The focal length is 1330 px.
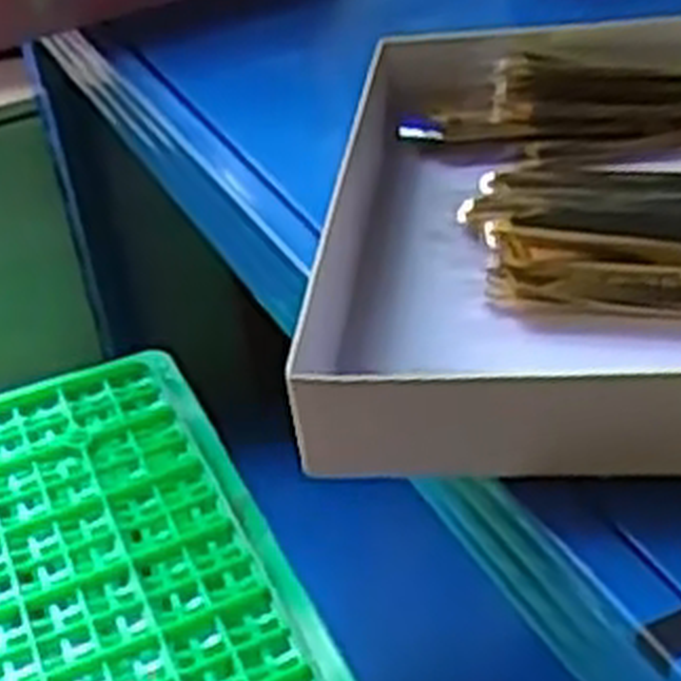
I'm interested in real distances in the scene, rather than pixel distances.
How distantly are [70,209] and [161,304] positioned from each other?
137mm

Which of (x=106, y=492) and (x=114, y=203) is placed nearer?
(x=106, y=492)

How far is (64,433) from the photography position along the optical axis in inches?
38.12

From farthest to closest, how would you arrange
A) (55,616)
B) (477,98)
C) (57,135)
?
(57,135) → (55,616) → (477,98)

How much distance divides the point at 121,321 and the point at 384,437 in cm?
94.5

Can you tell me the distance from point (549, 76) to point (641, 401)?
0.954 ft

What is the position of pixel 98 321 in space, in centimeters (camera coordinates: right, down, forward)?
(-25.3, -2.0, 139.1)

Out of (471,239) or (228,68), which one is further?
(228,68)

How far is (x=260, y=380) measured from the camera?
1.405 metres

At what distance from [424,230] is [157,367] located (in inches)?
17.16

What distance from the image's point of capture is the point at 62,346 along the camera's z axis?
139.6 centimetres

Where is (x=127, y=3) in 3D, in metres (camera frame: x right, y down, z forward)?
(-0.158, -0.250, 0.984)

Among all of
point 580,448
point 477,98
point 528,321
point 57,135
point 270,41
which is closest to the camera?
point 580,448

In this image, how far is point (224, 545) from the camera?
33.25 inches

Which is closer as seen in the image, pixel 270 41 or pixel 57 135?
pixel 270 41

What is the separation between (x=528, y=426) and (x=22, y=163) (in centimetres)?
90.0

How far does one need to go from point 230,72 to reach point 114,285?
0.525 metres

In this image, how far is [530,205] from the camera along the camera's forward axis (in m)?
0.611

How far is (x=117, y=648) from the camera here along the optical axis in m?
0.786

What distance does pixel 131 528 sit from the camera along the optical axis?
2.867 feet

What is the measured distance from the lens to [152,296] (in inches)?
53.80

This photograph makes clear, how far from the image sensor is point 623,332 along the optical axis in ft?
1.783

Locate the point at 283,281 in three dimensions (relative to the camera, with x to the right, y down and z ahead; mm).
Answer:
(-33, -34, 763)
